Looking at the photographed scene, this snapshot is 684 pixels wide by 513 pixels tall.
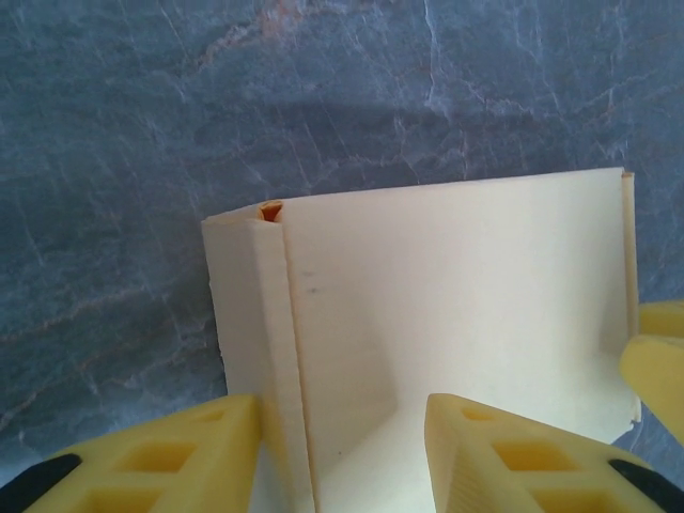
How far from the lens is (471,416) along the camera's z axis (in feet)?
0.26

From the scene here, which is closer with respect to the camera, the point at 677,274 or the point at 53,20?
the point at 53,20

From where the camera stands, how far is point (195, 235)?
113mm

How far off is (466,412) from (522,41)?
0.17m

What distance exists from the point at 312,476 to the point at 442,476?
28 millimetres

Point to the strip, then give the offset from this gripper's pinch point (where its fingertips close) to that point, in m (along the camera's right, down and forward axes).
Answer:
(280, 354), offset (-0.013, -0.015, -0.008)

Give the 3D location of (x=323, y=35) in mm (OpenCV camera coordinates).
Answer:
(-4, -70, 131)

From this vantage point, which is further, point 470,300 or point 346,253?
point 470,300

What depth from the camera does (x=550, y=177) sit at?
0.429 ft

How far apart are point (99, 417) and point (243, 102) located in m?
0.09

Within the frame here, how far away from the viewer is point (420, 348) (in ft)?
0.34

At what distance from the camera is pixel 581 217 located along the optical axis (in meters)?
0.14

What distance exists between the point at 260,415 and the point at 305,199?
0.160ft

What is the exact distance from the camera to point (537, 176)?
12.7 centimetres

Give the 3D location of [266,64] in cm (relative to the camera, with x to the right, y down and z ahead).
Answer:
(-2.0, -5.6, 12.2)

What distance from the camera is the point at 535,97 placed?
192 millimetres

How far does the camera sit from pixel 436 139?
0.16 meters
